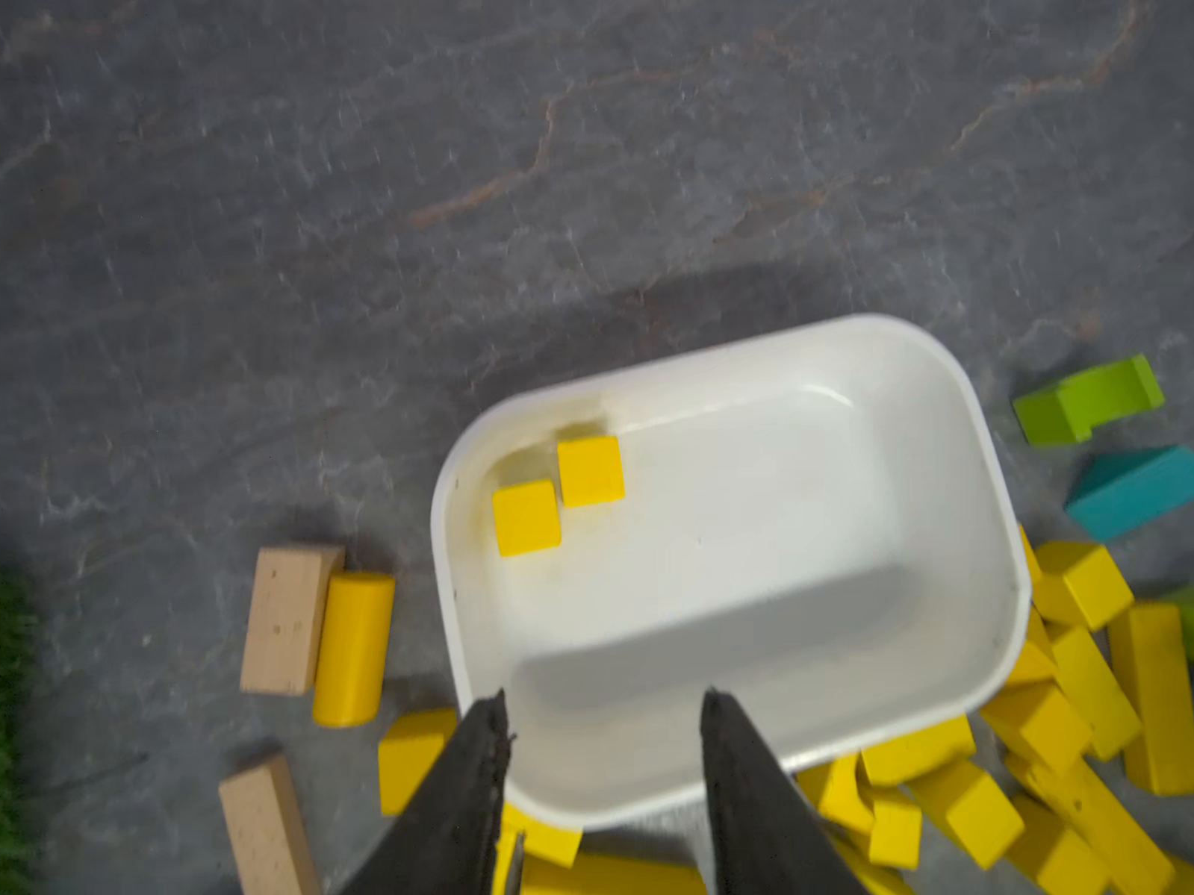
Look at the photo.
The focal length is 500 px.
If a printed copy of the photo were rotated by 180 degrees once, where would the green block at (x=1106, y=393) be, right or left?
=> left
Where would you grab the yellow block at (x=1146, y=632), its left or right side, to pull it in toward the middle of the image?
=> left
